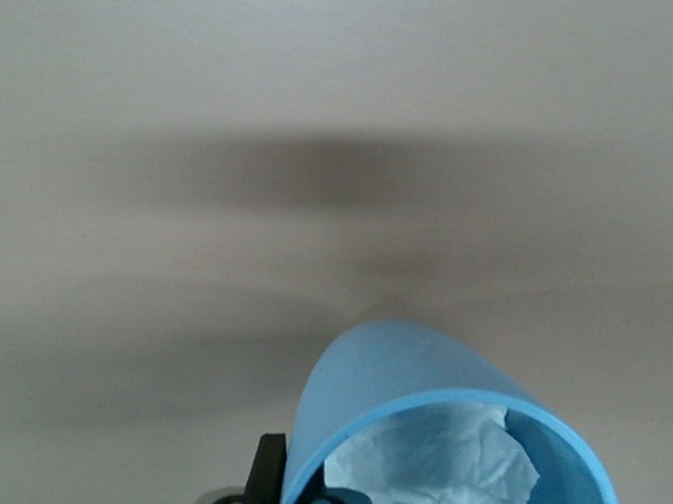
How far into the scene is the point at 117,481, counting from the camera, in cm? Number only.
26.8

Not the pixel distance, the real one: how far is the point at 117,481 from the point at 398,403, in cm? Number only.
20.6

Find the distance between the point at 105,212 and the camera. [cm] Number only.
21.9

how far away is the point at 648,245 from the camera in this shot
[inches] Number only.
9.3

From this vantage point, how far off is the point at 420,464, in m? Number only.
0.171

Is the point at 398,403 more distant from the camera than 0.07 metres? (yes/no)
yes

